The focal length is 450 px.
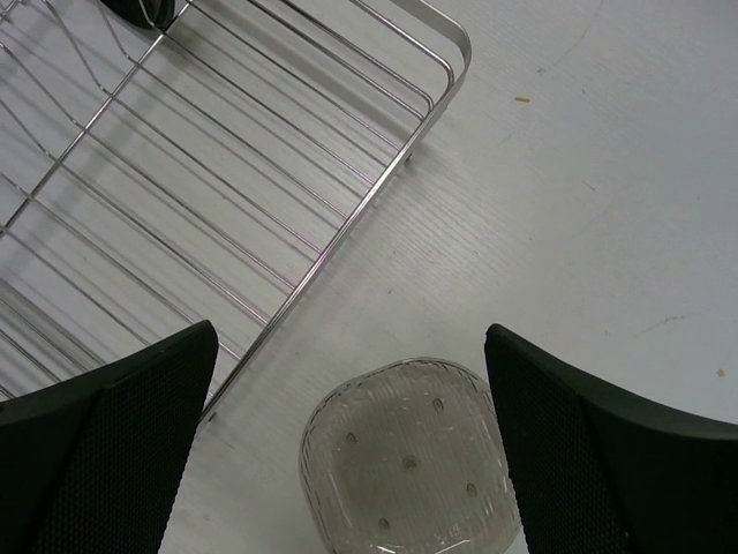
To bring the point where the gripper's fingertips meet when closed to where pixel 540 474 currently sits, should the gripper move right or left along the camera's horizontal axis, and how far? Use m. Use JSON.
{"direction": "right", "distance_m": 0.045}

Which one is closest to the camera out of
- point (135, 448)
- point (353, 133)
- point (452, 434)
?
point (135, 448)

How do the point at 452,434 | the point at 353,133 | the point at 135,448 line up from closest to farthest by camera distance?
the point at 135,448 → the point at 452,434 → the point at 353,133

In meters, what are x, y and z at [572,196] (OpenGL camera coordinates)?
(0.151, 0.065, -0.334)

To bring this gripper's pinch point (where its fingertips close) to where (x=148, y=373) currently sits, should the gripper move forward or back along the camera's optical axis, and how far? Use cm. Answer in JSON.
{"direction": "back", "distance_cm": 4.7}

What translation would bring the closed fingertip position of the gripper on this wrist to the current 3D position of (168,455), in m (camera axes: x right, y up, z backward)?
(-0.045, -0.027, 0.035)

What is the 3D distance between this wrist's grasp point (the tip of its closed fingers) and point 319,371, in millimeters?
185

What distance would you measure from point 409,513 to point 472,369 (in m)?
0.11

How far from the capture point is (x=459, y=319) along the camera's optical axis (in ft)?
1.07

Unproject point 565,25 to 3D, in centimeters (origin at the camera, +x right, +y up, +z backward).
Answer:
(15.2, 20.0, -34.7)

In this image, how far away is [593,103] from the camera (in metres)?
0.34

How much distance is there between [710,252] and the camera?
327mm

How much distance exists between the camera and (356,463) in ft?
1.04

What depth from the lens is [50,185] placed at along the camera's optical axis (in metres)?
0.34

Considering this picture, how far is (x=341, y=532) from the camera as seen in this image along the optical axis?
31.2 centimetres

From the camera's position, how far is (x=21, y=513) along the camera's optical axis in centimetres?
6.7

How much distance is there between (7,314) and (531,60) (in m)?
0.44

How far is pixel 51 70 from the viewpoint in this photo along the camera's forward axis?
0.35 m

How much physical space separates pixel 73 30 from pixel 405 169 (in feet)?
0.94

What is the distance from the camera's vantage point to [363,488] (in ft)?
1.03

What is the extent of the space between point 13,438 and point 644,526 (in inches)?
3.67

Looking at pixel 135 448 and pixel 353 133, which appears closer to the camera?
pixel 135 448

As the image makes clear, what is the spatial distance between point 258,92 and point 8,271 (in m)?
0.23

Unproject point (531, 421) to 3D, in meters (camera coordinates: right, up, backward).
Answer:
(0.039, -0.033, -0.109)

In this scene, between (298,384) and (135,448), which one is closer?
(135,448)

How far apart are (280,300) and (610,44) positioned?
31.9 cm

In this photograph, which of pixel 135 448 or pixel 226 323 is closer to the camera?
pixel 135 448
